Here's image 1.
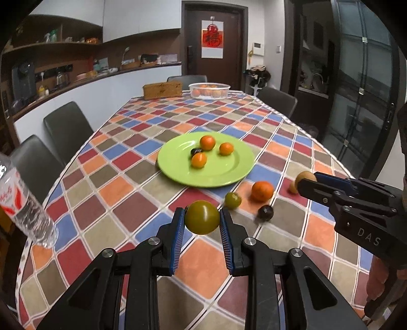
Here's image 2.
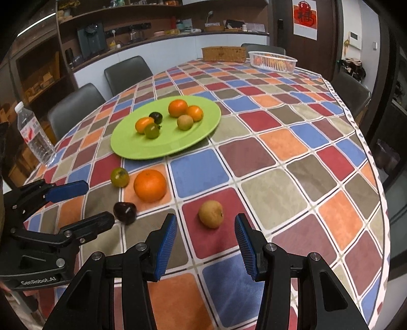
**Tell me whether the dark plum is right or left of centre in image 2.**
left

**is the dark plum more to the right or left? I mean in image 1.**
right

